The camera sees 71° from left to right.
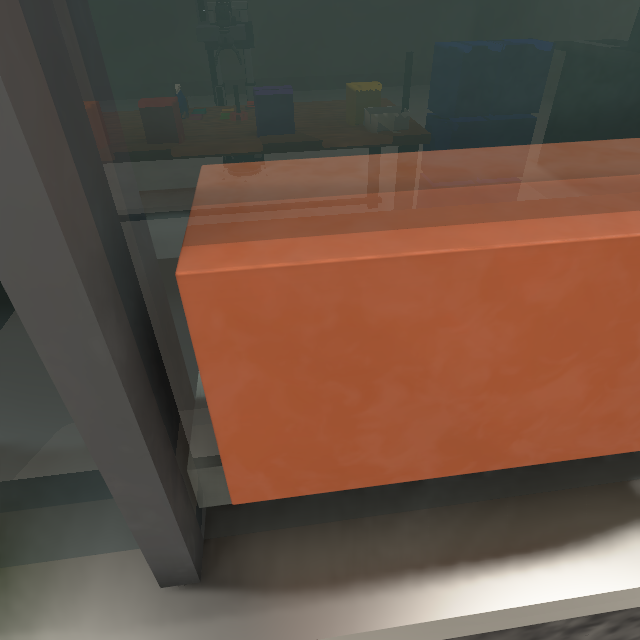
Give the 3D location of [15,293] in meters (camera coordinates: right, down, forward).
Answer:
(-0.149, -0.013, 0.220)

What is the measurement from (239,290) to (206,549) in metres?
0.315

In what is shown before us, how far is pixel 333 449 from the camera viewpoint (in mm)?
342

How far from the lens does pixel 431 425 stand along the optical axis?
34.0 cm

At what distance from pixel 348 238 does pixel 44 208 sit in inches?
6.01

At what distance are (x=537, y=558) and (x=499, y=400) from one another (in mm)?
204

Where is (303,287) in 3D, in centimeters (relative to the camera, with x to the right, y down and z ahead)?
(-0.9, -1.8, 25.2)

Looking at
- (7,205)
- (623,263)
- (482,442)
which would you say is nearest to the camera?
(7,205)

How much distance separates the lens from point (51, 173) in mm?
200

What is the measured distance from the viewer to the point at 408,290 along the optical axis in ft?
0.862

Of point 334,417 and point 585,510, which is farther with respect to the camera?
point 585,510

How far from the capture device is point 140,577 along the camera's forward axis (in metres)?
0.420

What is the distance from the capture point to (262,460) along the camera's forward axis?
33.8cm

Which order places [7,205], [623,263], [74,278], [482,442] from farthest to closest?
[482,442], [623,263], [74,278], [7,205]

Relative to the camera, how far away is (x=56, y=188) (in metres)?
0.204

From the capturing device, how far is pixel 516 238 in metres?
0.260

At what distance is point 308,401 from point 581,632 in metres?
0.739

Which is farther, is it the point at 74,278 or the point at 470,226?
the point at 470,226

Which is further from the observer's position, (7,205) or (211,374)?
(211,374)

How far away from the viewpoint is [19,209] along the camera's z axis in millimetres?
197

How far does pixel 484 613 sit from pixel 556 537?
0.361 feet

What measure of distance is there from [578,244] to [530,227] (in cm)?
2.8

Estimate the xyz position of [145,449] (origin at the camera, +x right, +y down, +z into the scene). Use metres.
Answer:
(-0.116, 0.086, 0.299)
